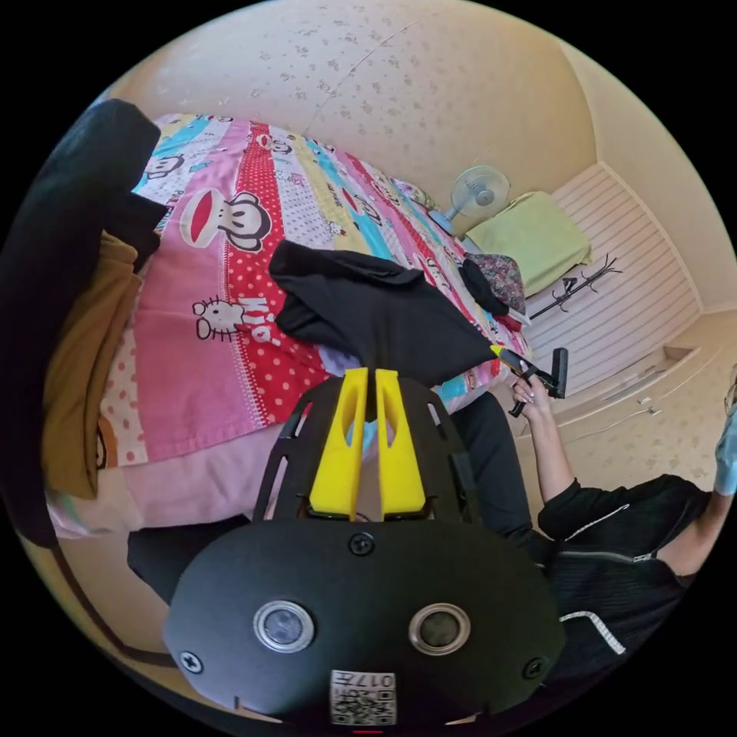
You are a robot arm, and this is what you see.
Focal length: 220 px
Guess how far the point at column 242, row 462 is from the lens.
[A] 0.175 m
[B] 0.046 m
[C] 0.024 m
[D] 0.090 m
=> [A] 0.175 m
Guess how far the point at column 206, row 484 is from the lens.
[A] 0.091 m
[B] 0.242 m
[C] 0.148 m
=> [C] 0.148 m
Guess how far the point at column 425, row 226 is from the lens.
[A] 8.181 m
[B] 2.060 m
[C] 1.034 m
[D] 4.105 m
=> [C] 1.034 m
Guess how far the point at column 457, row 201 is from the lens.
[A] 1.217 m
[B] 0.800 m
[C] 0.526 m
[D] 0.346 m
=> [A] 1.217 m
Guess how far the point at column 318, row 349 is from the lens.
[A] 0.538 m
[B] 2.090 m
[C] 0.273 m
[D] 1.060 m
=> [C] 0.273 m
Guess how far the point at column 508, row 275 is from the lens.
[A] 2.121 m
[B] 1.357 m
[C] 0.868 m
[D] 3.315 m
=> [C] 0.868 m
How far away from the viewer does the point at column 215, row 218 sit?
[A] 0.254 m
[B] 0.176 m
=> [A] 0.254 m
